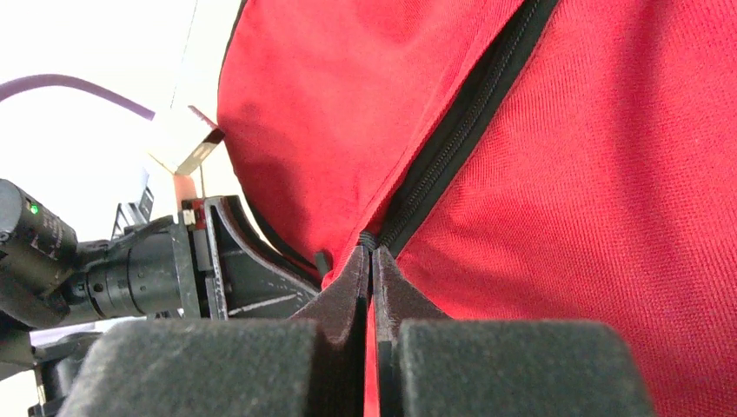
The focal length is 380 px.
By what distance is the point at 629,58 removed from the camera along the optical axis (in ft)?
0.43

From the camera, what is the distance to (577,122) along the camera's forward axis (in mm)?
143

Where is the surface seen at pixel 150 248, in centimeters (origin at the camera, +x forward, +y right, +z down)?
(24.5, -14.7, 2.2)

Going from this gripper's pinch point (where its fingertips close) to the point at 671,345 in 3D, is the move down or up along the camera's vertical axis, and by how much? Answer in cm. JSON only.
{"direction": "down", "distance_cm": 3.0}

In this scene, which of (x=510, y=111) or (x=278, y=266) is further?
(x=278, y=266)

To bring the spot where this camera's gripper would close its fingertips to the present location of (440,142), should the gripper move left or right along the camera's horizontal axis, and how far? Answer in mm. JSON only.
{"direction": "right", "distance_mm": 32}

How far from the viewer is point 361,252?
0.436ft

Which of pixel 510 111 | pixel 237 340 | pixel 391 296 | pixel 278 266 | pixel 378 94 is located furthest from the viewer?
pixel 278 266

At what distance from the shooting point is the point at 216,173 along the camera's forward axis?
439 millimetres

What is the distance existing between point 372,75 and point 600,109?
13.1 cm

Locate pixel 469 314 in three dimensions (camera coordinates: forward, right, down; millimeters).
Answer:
(184, 46, 49)

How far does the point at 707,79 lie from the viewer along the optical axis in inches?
4.63

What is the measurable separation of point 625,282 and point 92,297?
0.29 metres

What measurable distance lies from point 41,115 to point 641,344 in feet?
2.17

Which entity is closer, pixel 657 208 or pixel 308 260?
pixel 657 208

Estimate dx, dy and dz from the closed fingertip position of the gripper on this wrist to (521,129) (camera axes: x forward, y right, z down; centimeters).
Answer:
(0.9, 6.3, -5.1)

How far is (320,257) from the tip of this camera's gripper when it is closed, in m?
0.12

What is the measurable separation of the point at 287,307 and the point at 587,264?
0.19m

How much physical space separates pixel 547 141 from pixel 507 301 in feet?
0.24

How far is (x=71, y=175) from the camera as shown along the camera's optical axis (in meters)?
0.55

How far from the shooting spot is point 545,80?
0.15 metres

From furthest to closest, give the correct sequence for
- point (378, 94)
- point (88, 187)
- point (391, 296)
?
1. point (88, 187)
2. point (378, 94)
3. point (391, 296)

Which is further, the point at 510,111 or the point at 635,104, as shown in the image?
the point at 510,111

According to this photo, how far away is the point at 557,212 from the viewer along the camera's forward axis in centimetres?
14.9

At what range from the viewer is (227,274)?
25.2 centimetres

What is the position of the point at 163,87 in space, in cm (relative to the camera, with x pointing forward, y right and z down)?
(56.2, -31.8, -19.2)

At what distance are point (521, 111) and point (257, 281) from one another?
19.5 cm
